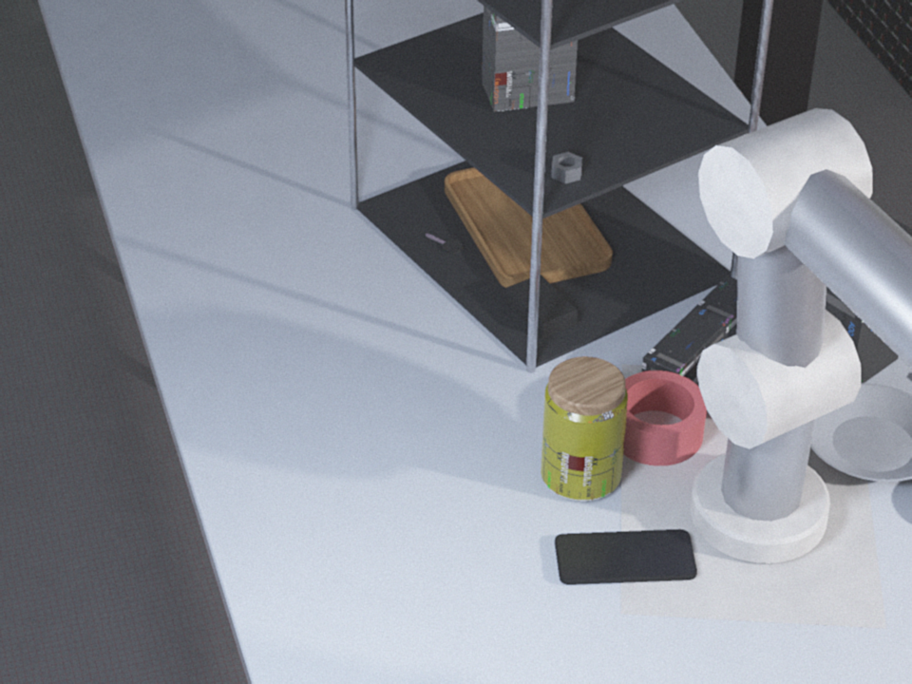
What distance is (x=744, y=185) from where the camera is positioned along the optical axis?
1.860m

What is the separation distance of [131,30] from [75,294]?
1.053 meters

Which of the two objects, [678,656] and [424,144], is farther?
[424,144]

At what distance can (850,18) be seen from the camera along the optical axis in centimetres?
457.8

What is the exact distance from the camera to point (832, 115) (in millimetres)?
1898

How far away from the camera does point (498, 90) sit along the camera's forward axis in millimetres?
2327

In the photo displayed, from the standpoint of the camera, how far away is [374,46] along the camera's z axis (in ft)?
9.383

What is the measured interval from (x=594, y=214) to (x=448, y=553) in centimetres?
61.0

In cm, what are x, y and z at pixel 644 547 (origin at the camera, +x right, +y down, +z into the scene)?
(19.6, 21.4, 211.1)

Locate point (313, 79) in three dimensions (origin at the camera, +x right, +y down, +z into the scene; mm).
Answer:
(-195, -361, 2794)

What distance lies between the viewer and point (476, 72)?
2.408 metres

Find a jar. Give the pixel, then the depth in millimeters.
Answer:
(583, 428), 2098 millimeters

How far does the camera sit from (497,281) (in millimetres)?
2449

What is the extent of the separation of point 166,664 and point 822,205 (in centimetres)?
165.3

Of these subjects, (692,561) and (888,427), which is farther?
(888,427)

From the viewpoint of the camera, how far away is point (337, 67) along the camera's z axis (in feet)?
9.239

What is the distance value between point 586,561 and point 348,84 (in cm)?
69.4

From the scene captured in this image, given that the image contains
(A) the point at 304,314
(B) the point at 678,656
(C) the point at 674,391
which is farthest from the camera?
(A) the point at 304,314
